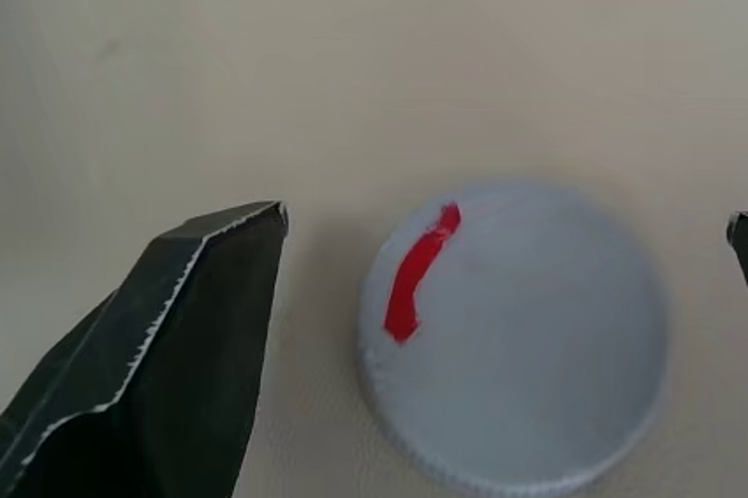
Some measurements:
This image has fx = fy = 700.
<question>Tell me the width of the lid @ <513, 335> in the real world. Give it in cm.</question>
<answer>Approx. 4.5 centimeters.</answer>
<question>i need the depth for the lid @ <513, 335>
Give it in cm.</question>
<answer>Approx. 9.9 centimeters.</answer>
